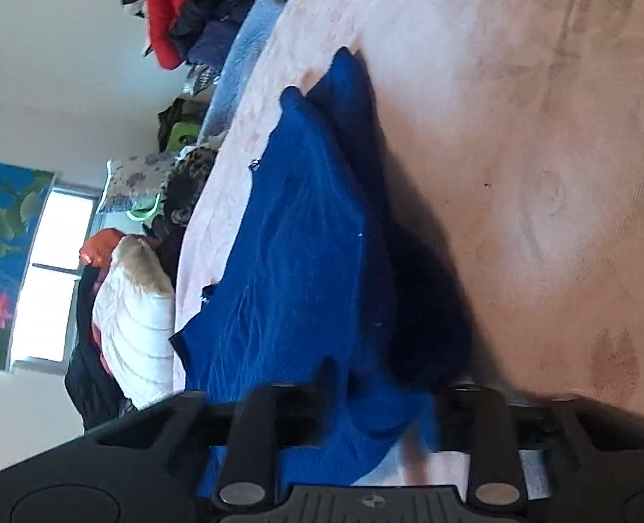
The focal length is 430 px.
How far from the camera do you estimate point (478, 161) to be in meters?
0.135

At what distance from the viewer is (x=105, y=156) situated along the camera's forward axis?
2449mm

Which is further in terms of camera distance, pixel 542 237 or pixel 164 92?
pixel 164 92

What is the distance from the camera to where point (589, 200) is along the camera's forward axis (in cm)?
9.4

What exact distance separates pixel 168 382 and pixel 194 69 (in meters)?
1.260

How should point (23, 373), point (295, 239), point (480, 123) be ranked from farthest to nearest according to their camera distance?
point (23, 373) > point (295, 239) > point (480, 123)

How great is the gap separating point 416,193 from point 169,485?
138mm

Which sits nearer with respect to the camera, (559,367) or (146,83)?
(559,367)

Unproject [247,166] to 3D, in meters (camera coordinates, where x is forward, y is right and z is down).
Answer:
(0.419, -0.075, -0.094)

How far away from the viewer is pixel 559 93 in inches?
4.13

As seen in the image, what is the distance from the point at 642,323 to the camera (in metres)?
0.076

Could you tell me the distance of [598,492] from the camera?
47mm

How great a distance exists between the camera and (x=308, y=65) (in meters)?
0.314

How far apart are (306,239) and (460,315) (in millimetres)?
98

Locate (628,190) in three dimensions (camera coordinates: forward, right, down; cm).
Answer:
(8.3, 7.3, -1.7)

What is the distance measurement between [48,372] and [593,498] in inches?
89.97

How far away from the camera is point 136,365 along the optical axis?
2.357ft

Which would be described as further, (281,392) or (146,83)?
(146,83)

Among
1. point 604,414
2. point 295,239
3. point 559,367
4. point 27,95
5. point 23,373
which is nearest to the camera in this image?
point 604,414

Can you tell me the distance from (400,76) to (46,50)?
2.707 m

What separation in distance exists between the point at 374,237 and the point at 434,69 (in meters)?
0.078

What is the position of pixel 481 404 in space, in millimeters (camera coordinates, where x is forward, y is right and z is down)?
(84, 33, 31)

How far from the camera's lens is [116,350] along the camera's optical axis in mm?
761
